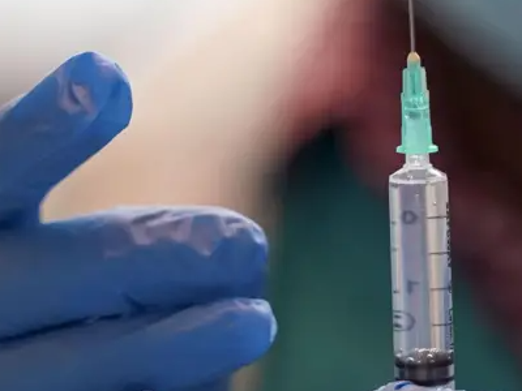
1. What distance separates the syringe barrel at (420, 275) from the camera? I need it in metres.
I'd estimate 0.326 metres.
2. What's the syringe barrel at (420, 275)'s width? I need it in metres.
0.010 metres, roughly.
